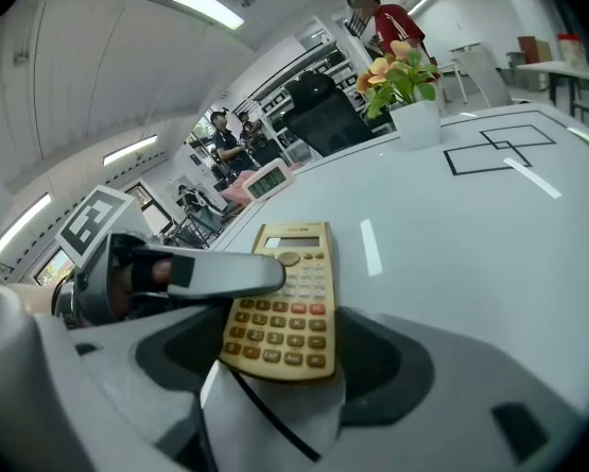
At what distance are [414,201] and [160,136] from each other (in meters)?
4.630

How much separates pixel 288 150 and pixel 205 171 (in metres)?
2.998

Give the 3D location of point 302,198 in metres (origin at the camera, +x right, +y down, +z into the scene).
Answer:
(0.017, -0.073, 0.306)

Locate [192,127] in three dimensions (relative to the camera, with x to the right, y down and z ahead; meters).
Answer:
(-2.538, -2.766, 3.092)

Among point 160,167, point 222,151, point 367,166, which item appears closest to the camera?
point 367,166

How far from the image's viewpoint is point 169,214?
11.851ft

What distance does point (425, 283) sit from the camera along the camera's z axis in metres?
0.091

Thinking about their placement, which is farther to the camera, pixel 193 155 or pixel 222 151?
pixel 193 155

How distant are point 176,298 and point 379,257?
0.147 m

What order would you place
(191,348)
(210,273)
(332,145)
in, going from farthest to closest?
(332,145) → (210,273) → (191,348)

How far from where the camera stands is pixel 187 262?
7.7 cm

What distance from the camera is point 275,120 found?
8.640 ft

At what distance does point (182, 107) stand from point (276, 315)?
4.284 m

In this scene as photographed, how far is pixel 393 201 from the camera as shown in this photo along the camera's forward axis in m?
0.160

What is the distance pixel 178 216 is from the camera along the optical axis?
12.450 ft

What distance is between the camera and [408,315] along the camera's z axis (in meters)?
0.085

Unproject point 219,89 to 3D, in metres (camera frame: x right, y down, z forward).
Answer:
(-1.586, -3.197, 2.502)

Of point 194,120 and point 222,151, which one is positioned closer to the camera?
point 222,151

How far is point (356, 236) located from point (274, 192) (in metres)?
0.323

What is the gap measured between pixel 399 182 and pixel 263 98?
3.585 m

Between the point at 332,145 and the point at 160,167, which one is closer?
the point at 332,145

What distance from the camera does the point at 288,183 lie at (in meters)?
0.419

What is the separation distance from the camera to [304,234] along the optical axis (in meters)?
0.129
